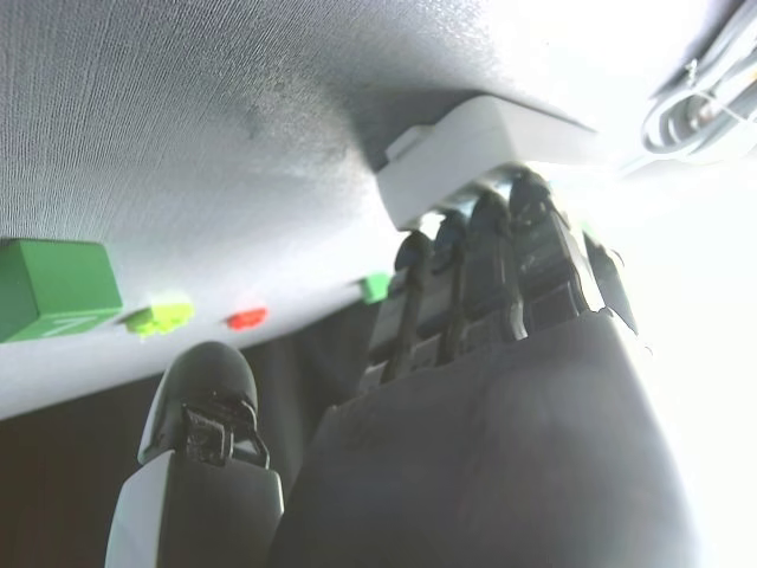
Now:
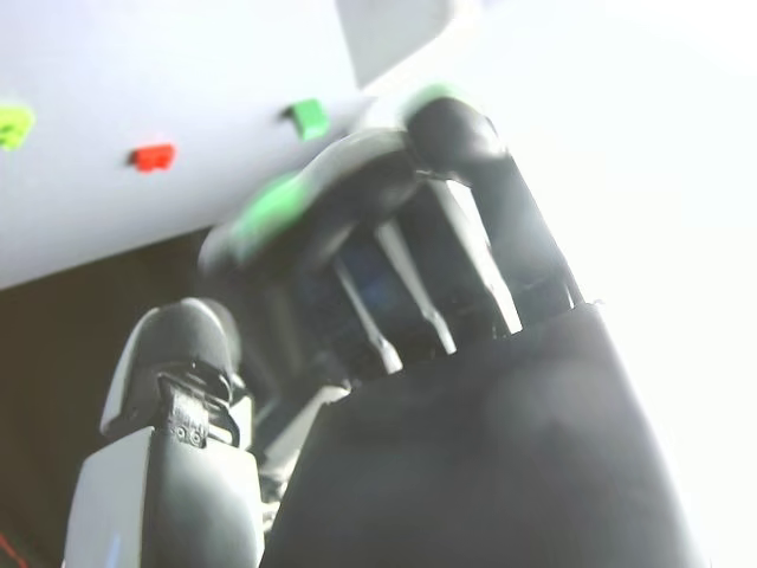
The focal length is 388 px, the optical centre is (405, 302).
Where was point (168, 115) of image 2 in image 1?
[281, 293]
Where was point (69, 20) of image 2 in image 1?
[273, 256]
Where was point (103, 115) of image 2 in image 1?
[238, 298]
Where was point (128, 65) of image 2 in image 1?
[284, 272]
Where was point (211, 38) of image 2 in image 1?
[350, 254]
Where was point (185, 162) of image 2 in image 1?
[263, 316]
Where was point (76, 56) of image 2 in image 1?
[257, 272]
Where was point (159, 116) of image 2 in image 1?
[274, 294]
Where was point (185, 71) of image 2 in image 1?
[317, 271]
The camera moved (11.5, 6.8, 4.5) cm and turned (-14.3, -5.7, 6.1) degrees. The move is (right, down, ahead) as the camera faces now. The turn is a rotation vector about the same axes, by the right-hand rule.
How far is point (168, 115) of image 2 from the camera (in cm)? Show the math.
Match in image 1: (281, 293)
Lens distortion: small
Corrected for the turn = (281, 293) rotated by (14.3, 5.7, -6.1) degrees = (314, 207)
Disparity in x = 314 - 168 = 146 px
Pixels from centre = 314 - 405 = -91 px
Depth = (focal length * move right - pixels from centre * move ahead) / disparity = (388 * 11.5 - (-91) * 4.5) / 146 = (4462 - (-409.5)) / 146 = 4871.5 / 146 = 33.4 cm
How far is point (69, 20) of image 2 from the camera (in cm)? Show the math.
Match in image 1: (273, 256)
Lens distortion: too large to triangulate
Depth ≈ 20.4 cm
